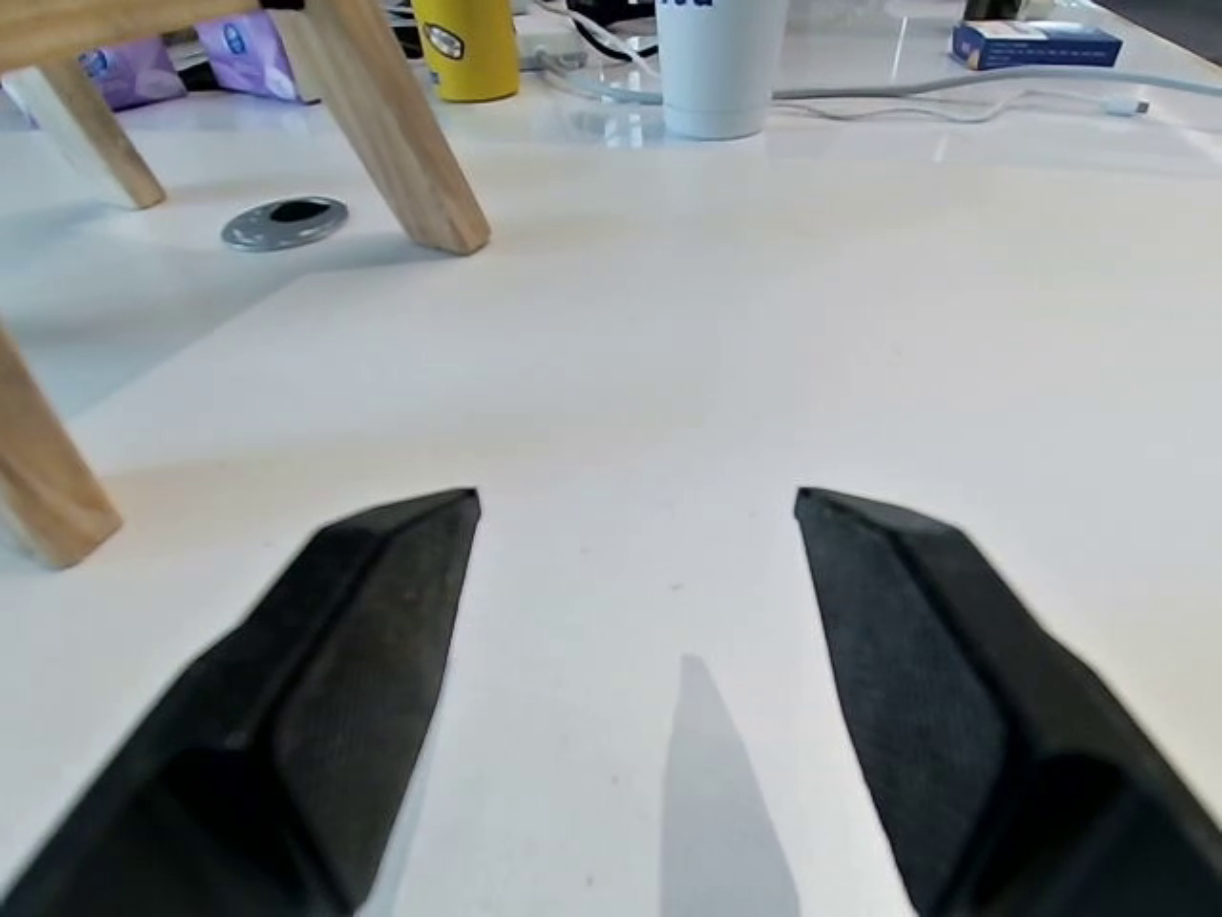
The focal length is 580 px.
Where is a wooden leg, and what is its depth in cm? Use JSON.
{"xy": [58, 90], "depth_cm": 28.4}
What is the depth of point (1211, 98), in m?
0.41
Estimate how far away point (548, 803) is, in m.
0.11
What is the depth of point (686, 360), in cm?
20.4
